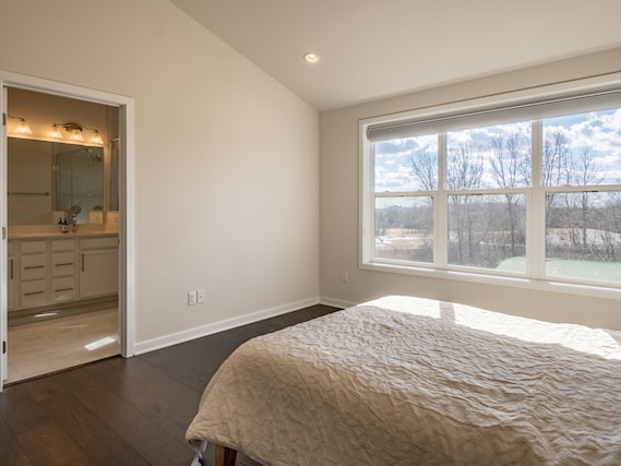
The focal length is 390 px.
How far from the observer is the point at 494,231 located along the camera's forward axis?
369 cm

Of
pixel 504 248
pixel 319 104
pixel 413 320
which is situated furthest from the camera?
pixel 319 104

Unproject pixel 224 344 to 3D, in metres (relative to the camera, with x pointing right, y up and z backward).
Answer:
(-0.75, -0.97, -3.38)

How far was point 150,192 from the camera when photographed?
10.4 ft

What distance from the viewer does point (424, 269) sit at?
4068mm

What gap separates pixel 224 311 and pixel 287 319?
2.34 feet

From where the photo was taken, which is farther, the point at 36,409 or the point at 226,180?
the point at 226,180

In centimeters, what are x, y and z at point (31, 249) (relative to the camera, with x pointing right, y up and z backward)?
(-293, -17, -402)

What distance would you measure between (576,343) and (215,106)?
128 inches

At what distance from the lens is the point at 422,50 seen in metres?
3.30

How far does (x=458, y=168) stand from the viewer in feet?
12.8

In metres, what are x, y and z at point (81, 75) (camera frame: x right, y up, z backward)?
(-1.66, 1.14, -2.78)

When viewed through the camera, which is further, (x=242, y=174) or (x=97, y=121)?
(x=97, y=121)

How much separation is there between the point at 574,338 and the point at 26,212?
5326 mm

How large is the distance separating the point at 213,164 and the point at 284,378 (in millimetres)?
2586

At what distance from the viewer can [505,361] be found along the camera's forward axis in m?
1.56

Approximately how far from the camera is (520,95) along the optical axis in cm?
336

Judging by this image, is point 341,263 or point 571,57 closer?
point 571,57

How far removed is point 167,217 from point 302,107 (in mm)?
2160

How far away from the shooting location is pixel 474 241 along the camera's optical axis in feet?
12.5

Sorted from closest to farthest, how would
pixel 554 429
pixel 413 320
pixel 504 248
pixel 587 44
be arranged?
pixel 554 429 < pixel 413 320 < pixel 587 44 < pixel 504 248

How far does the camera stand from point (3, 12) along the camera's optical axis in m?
2.42

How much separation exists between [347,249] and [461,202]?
134 centimetres
